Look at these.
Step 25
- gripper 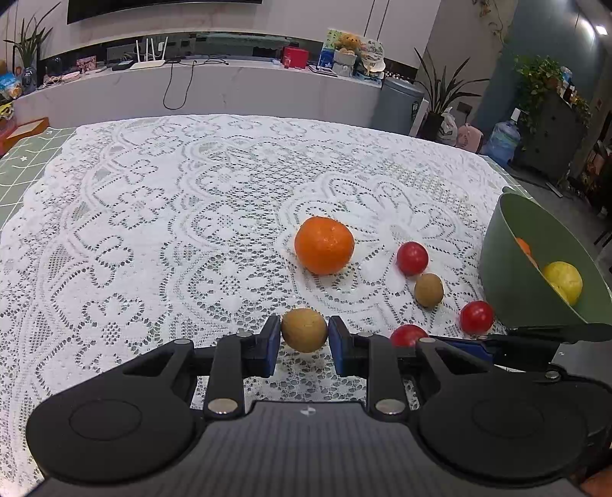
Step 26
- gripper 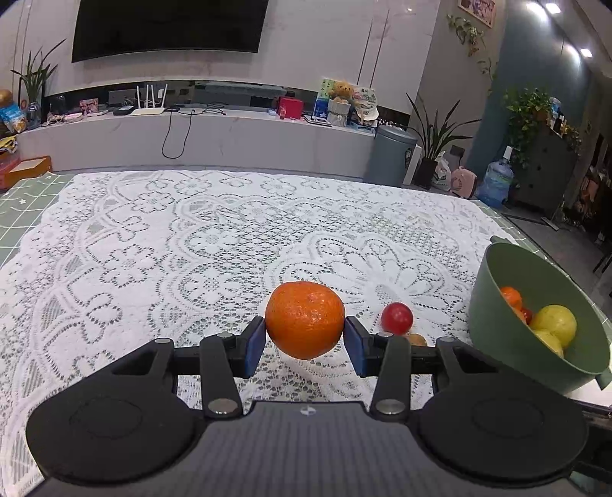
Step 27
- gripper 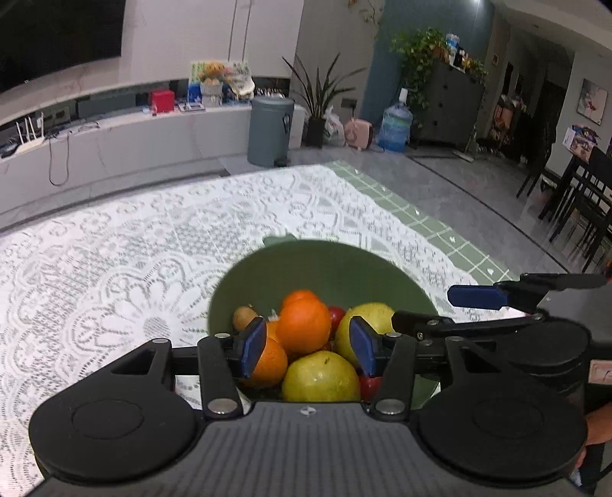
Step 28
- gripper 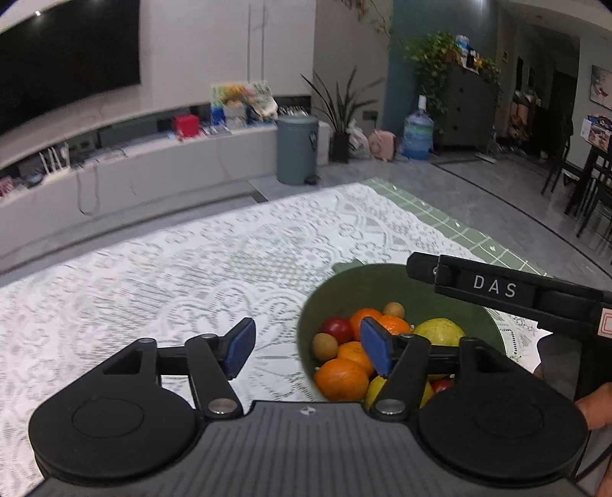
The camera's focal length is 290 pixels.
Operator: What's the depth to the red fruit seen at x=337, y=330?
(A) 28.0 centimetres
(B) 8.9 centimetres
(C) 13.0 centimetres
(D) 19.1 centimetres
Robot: A
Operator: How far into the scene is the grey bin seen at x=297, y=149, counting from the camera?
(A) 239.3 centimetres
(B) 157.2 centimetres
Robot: B
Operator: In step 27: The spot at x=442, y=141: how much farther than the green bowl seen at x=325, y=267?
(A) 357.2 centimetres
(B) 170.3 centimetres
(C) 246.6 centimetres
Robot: C
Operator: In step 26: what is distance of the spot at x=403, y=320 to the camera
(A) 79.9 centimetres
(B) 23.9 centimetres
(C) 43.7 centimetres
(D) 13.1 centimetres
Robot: B
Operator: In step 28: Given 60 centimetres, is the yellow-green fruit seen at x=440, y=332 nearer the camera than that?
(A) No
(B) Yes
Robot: B
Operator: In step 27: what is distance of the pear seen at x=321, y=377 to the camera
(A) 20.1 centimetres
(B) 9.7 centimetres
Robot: A
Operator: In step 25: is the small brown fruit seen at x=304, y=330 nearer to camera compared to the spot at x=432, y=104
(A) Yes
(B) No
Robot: A
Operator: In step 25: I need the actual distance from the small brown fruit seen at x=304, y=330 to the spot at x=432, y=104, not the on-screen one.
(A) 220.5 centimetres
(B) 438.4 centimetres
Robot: A
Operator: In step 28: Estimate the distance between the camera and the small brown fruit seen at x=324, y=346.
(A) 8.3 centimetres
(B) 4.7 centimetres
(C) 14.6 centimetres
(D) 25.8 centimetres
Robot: D
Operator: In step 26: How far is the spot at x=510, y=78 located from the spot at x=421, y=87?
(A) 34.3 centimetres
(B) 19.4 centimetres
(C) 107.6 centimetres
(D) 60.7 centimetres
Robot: C
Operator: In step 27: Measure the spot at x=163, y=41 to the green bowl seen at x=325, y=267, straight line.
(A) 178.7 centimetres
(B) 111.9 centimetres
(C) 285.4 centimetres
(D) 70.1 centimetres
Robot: A
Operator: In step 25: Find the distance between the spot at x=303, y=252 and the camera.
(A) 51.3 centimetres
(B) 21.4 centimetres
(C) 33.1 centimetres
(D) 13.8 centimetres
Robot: B
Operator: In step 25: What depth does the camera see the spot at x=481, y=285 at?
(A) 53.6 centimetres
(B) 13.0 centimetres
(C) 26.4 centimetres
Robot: C
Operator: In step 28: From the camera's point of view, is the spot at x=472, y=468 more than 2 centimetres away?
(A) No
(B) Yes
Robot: B
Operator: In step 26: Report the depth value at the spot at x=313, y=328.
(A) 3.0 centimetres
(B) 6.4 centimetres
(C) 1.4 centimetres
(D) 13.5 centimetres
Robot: D
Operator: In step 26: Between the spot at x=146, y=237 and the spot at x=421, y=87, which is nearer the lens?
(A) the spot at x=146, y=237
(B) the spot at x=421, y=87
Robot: A
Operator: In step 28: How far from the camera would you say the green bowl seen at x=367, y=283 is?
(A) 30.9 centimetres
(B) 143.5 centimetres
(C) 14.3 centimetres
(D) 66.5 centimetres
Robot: A
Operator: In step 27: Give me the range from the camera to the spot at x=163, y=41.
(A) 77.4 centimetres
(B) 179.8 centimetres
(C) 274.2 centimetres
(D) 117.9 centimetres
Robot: D
